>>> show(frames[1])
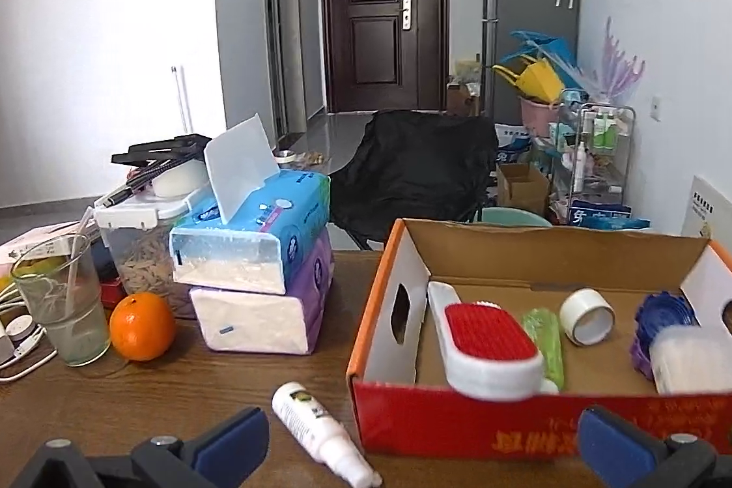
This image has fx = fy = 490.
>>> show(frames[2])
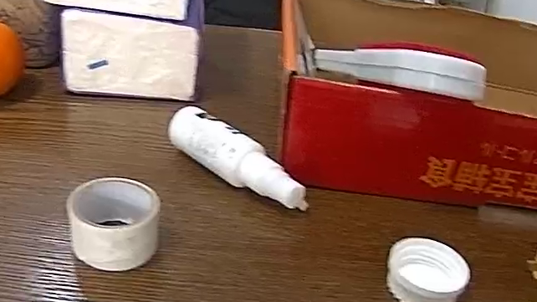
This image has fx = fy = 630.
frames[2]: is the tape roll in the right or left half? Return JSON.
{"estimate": "left"}
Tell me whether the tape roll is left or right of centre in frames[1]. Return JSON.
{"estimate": "right"}
